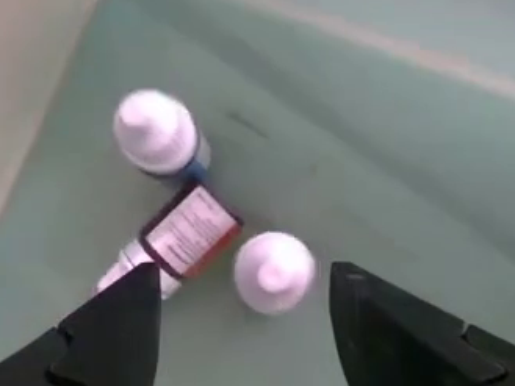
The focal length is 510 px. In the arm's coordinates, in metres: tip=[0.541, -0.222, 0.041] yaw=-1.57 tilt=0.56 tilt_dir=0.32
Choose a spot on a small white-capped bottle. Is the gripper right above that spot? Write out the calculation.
Small white-capped bottle: at (276, 263)
Spot straight below the gripper: (248, 281)
Error right in the image ≈ 0.006 m
Error up in the image ≈ 0.004 m
Image right, in the arm's axes = (cos(yaw), sin(yaw)) = (cos(-1.57), sin(-1.57)) = (0.001, -1.000)
Image up, in the arm's axes = (-sin(yaw), cos(yaw)) = (1.000, 0.001)
Move = error right × image right + error up × image up = 0.006 × (0.001, -1.000) + 0.004 × (1.000, 0.001) = (0.004, -0.006) m
Goal = tip + move = (0.541, -0.222) + (0.004, -0.006) = (0.545, -0.228) m
Distance to move = √(0.004² + (-0.006)²) = 0.007 m
Lined up (within 0.02 m)? 0.007 < 0.02, so yes
